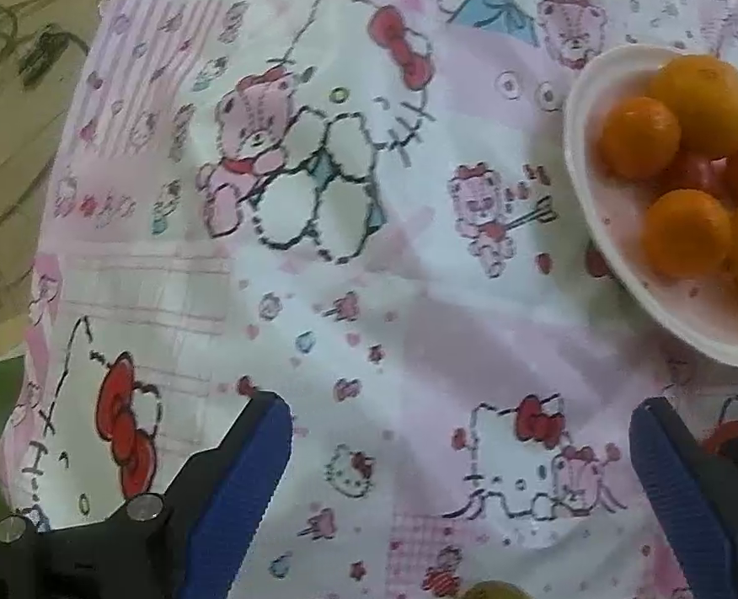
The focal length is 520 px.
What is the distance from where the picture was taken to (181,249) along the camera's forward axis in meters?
0.20

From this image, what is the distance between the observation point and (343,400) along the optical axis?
18.7cm

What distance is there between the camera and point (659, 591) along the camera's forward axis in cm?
17.5

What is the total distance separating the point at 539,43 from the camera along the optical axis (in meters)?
0.25

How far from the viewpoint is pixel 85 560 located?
2.61 inches

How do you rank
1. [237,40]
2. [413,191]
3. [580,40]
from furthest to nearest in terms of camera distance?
[580,40] → [237,40] → [413,191]

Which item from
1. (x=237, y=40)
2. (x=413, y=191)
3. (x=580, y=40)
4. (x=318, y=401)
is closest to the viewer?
(x=318, y=401)

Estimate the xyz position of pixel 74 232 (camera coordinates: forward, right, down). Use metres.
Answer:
(0.241, -0.157, -0.032)

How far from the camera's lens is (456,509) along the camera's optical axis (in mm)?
183

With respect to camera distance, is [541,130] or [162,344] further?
[541,130]

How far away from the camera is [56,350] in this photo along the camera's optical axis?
228 mm

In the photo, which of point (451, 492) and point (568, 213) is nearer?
point (451, 492)

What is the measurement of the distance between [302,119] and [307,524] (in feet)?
0.52

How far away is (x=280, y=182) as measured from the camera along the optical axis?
209 mm

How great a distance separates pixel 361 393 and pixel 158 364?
0.08m

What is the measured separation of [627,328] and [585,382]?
0.04 metres

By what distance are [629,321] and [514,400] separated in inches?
2.75

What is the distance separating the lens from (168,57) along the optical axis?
0.25 m

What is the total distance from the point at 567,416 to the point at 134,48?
295 mm

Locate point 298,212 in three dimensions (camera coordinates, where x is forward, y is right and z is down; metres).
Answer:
(0.206, -0.029, -0.034)

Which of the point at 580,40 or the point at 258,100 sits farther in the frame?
the point at 580,40

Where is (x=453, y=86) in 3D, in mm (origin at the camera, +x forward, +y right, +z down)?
(233, 39, -103)

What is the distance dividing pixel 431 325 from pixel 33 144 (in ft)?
3.02
